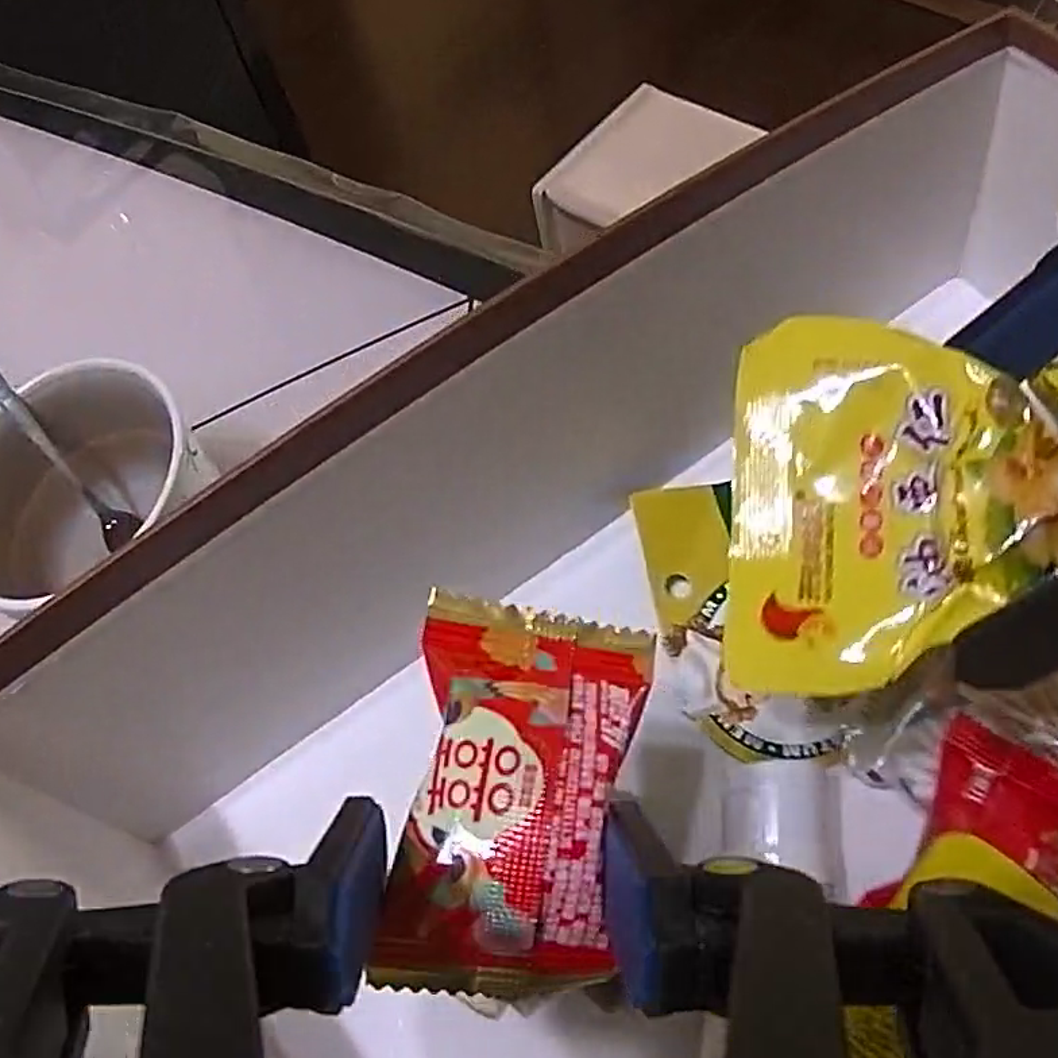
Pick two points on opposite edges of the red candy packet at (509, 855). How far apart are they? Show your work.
Real span ≈ 6.2 cm
Opposite edges: (487, 993), (548, 616)
Apparent span = sqrt((548 - 487)^2 + (993 - 616)^2) = 382 px
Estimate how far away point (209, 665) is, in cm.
23.3
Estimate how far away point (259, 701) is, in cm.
25.9
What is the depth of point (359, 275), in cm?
38.4
